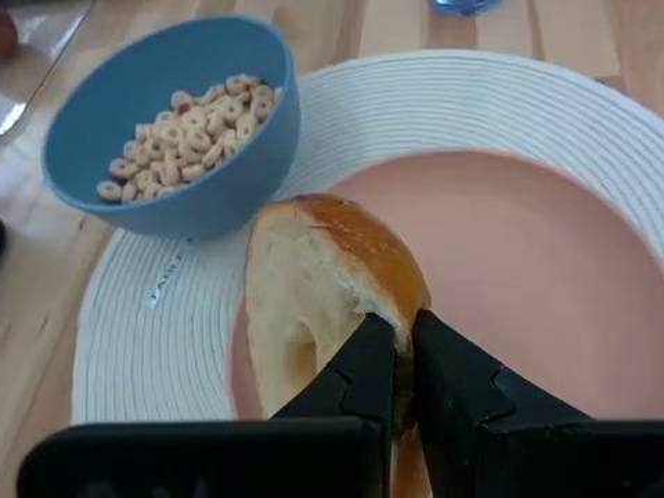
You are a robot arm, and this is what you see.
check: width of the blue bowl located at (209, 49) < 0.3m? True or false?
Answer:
True.
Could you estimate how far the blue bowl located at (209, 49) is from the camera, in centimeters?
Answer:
30cm.
